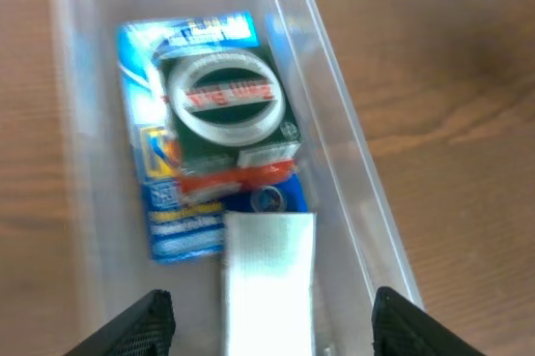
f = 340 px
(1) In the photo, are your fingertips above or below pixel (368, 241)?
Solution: Below
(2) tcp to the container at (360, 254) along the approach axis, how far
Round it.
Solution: ~14 cm
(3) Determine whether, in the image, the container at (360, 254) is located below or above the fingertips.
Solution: Above
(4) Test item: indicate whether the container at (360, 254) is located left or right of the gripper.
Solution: Right
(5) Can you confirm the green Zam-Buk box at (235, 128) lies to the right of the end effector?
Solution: No
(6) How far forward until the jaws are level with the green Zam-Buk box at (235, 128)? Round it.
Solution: ~9 cm
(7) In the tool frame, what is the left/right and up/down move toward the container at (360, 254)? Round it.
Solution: Right: 7 cm, then down: 9 cm
